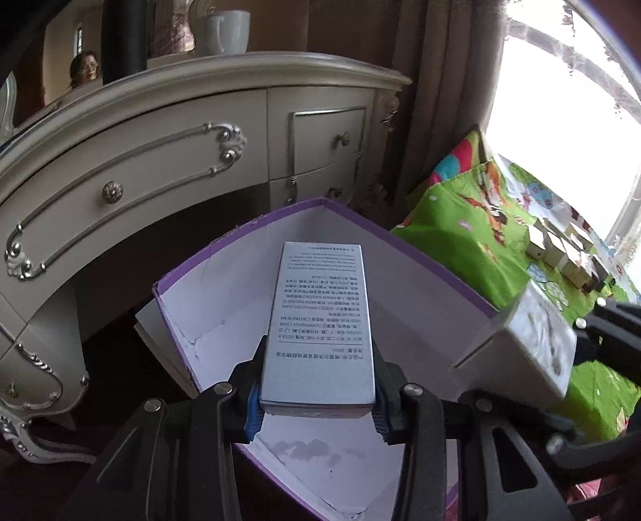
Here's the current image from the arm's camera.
What's the camera depth reading for the long white carton at 320,316?
A) 10 cm
B) 15 cm
C) 7 cm
D) 4 cm
=> A) 10 cm
Can you tell me whether point 293,182 or the open purple-edged box at 224,249 is closer to the camera?
A) the open purple-edged box at 224,249
B) point 293,182
=> A) the open purple-edged box at 224,249
Distance from point 264,207 to the long white carton at 320,316?
A) 34 cm
B) 18 cm
=> A) 34 cm
How much distance separates the camera from point 283,218?
A) 30 cm
B) 46 cm
C) 71 cm
=> A) 30 cm
Report the depth value at point 198,303.
A) 27 cm
B) 13 cm
C) 18 cm
D) 9 cm
=> A) 27 cm
Based on this photo, what's the distance between the open purple-edged box at 224,249 and point 246,183?
A) 30 cm
B) 14 cm
C) 141 cm
D) 65 cm
=> B) 14 cm
Work out how far point 355,234 is from the camera's viewpoint.
A) 53 cm
B) 31 cm
=> B) 31 cm
